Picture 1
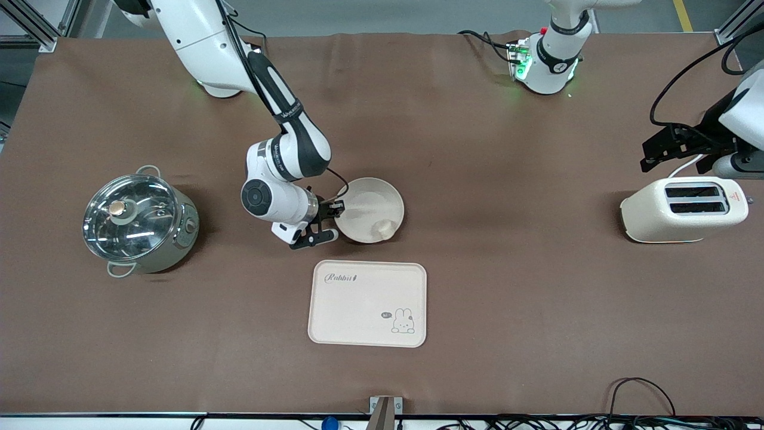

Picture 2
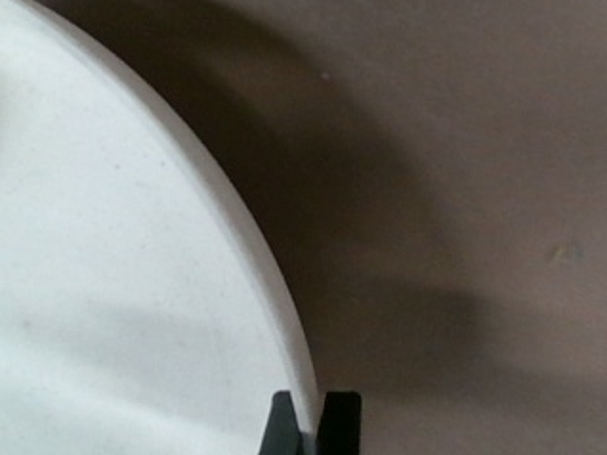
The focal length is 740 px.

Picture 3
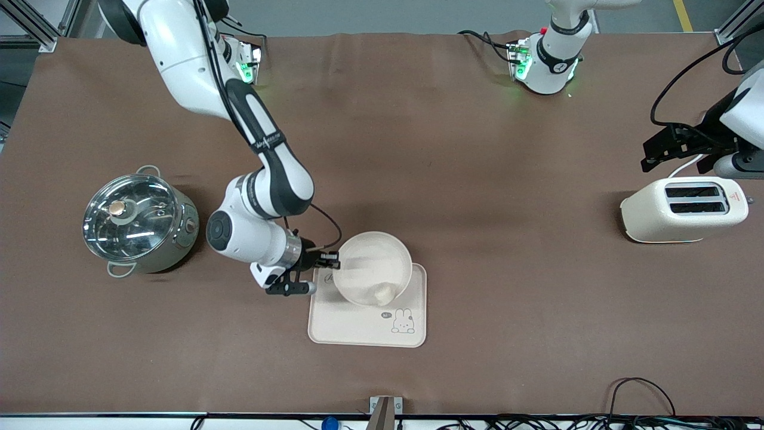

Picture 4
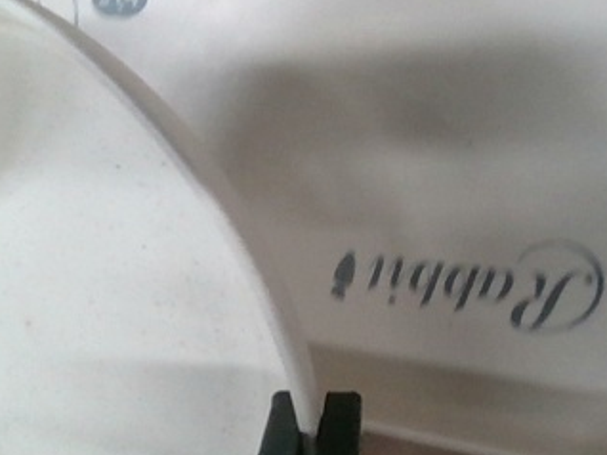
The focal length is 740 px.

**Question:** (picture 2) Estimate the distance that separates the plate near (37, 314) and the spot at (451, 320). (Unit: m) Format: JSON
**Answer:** {"estimate_m": 0.107}

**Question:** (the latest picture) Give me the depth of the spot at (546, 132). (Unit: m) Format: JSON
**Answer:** {"estimate_m": 0.198}

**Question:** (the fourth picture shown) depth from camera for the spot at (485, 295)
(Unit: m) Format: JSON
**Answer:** {"estimate_m": 0.218}

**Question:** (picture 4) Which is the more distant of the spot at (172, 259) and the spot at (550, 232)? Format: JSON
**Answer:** {"estimate": "spot at (550, 232)"}

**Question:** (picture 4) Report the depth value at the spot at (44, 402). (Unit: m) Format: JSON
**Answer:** {"estimate_m": 0.217}

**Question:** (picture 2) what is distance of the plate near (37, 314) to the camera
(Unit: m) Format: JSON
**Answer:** {"estimate_m": 0.199}

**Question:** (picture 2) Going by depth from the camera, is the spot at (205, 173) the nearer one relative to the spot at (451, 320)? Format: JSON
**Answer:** {"estimate": true}

